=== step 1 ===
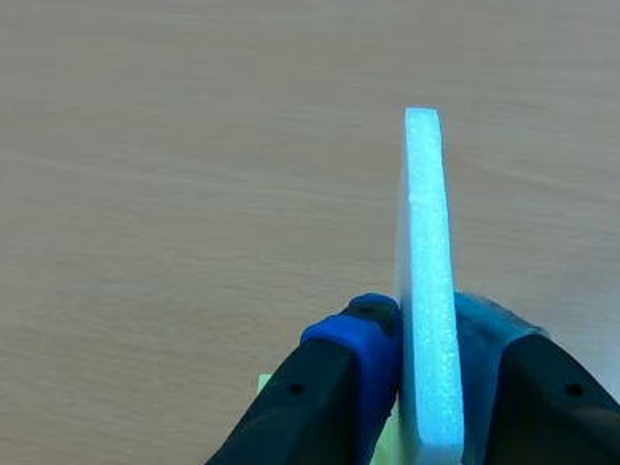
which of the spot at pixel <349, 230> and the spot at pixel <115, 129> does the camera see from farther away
spot at pixel <115, 129>
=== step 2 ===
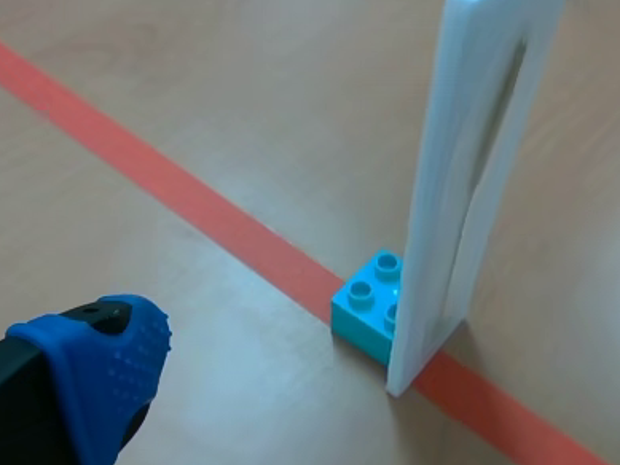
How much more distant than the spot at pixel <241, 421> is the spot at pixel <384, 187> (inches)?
2.7
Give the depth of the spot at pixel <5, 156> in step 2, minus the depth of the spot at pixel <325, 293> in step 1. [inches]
3.7
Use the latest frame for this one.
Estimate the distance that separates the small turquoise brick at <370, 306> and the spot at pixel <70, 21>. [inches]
9.5
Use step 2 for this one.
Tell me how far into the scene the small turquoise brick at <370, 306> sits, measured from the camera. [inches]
8.6
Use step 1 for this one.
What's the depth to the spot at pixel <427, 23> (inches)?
11.3
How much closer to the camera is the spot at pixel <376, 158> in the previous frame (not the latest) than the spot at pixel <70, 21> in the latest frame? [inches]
4.7
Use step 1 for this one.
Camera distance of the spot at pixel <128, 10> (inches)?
11.8
